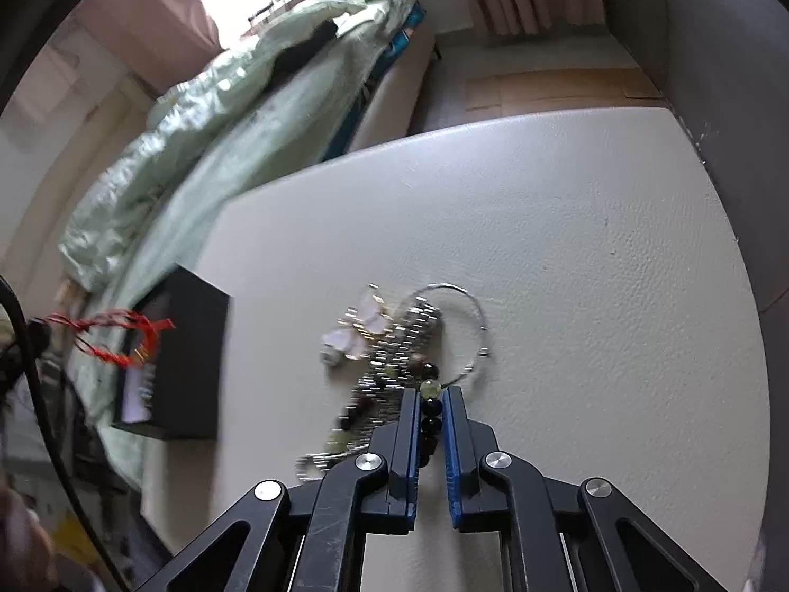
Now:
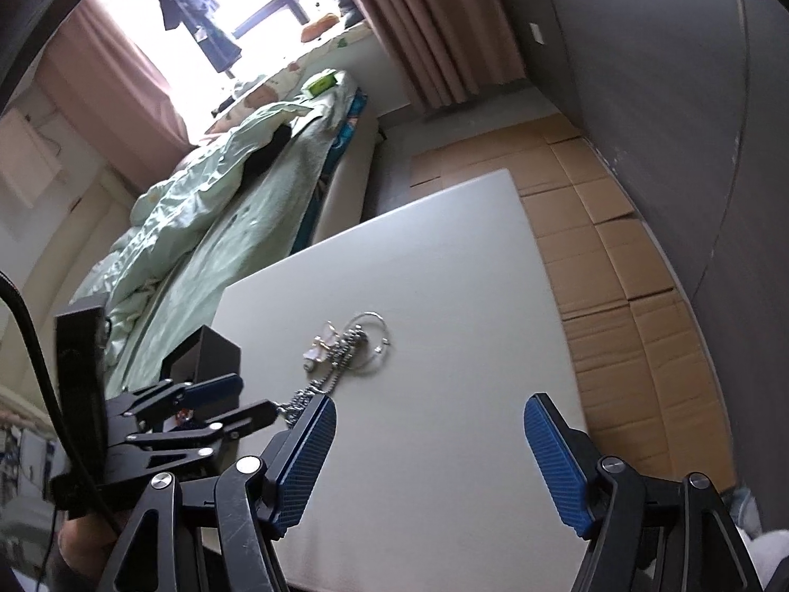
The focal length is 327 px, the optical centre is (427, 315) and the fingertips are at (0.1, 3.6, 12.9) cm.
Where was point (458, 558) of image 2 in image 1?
out of view
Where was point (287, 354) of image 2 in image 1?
[297, 325]
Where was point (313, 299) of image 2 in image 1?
[345, 237]
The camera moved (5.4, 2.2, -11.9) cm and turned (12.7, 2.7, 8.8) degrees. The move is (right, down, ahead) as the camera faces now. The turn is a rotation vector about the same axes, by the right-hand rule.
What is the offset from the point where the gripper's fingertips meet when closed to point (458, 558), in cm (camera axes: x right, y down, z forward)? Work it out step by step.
Same point in image 1: out of view, so can't triangulate
Depth by eye ≈ 14.6 cm
Right of the camera ≈ 1.7 cm
Down from the camera ≈ 13.7 cm
From the fingertips = (right, down, depth) - fingertips = (1.7, 13.7, 14.6) - (0.1, 3.6, 12.9) = (1.6, 10.1, 1.7) cm
Is that point where the fingertips would close? no
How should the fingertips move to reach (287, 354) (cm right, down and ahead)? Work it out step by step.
Same point in image 1: (297, 325)
Lens distortion: small
With the camera's turn undone = (297, 325) rotated by (-12.7, -2.7, -8.8) degrees = (282, 423)
Disparity in y = 423 - 354 = 69 px
Pixels from centre = 423 - 315 = 108 px
Depth = (focal length × move down - pixels from centre × move ahead) / disparity = (327 × 2.2 - 108 × (-11.9)) / 69 = (719.4 - (-1285.2)) / 69 = 2004.6 / 69 = 29.1 cm
Right of the camera ≈ -13.4 cm
Down from the camera ≈ 3.7 cm
From the fingertips = (right, down, depth) - fingertips = (-13.4, 3.7, 29.1) - (0.1, 3.6, 12.9) = (-13.5, 0.1, 16.2) cm
Is that point where the fingertips would close? no
